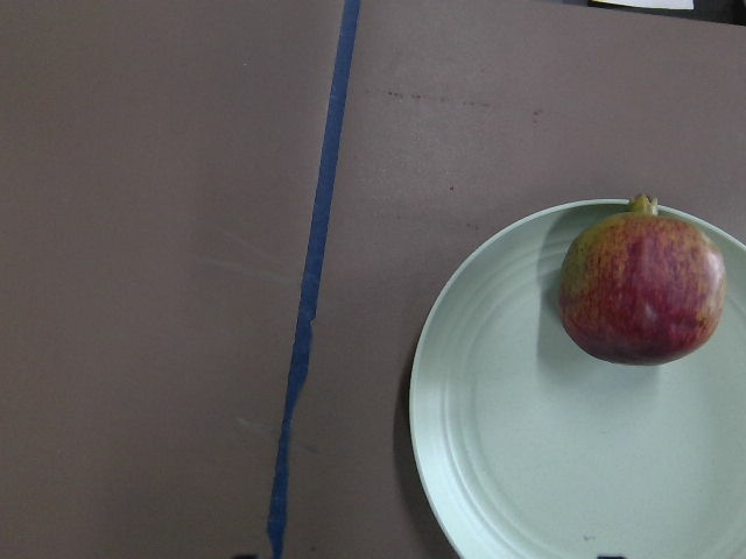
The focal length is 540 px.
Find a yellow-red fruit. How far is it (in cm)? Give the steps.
Location: (644, 274)
Endpoints: (597, 357), (686, 221)
Span in pixels = √((686 - 597)² + (357 - 221)²) = 163 px
Actual span ≈ 7.8 cm
Distance from the camera = focal length × actual span / span in pixels = 540 × 7.8 / 163 = 25.8 cm
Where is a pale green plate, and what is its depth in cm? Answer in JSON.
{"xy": [555, 453], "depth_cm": 29.6}
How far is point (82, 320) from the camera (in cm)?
30.7
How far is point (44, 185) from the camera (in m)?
0.322
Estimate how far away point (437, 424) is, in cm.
28.8
